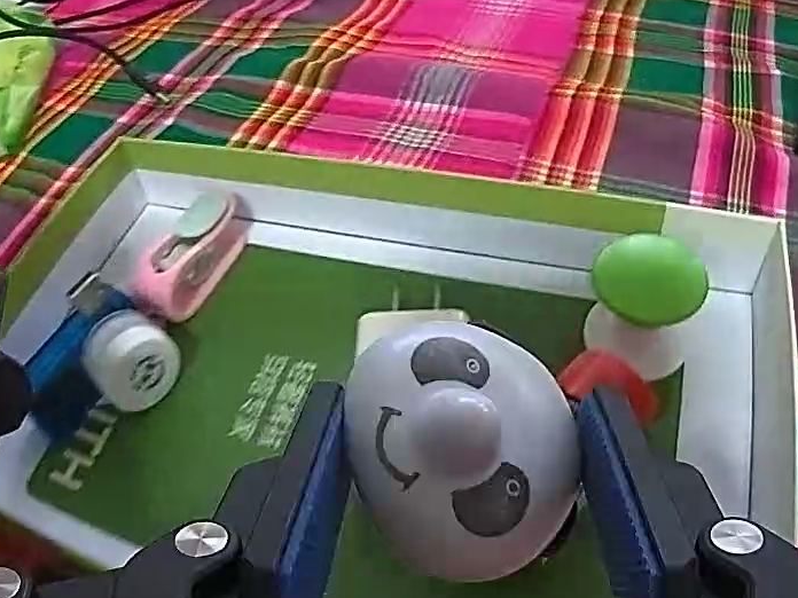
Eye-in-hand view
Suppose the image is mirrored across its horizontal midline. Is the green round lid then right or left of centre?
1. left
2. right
2
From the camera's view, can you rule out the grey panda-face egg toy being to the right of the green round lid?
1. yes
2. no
1
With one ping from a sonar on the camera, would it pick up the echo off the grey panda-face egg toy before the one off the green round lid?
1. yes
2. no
1
